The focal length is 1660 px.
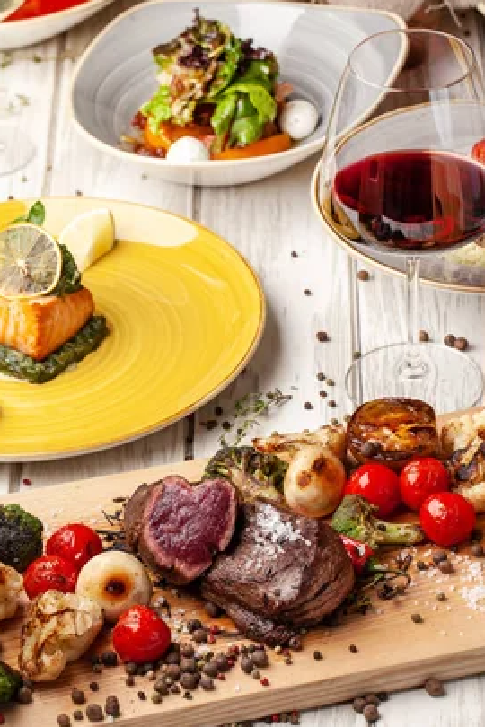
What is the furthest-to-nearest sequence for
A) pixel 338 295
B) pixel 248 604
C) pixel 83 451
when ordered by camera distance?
pixel 338 295 → pixel 83 451 → pixel 248 604

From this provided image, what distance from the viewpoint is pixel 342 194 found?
2.27 m

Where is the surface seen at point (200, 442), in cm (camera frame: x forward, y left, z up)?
(250, 6, -12)

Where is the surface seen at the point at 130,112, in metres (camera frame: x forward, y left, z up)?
(3.19, 0.22, 0.48)

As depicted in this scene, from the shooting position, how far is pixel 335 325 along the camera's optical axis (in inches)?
109

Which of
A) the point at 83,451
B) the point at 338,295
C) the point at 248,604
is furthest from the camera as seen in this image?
the point at 338,295

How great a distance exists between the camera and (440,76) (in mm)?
2225

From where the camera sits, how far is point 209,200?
306 centimetres

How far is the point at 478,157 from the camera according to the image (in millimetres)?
2212

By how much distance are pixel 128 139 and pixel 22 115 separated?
320mm

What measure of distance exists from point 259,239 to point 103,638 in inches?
43.4

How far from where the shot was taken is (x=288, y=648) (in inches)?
79.0

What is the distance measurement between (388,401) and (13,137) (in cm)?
127

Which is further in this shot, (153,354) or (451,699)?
(153,354)

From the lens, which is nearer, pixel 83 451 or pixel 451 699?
pixel 451 699

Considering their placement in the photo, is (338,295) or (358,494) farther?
(338,295)

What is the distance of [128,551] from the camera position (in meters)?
2.14

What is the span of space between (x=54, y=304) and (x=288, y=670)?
0.80 metres

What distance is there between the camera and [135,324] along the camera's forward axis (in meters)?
2.69

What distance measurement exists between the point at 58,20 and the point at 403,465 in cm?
149

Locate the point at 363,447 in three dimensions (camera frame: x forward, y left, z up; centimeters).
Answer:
(225, -16, -11)

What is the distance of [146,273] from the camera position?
110 inches

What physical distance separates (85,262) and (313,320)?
39 centimetres
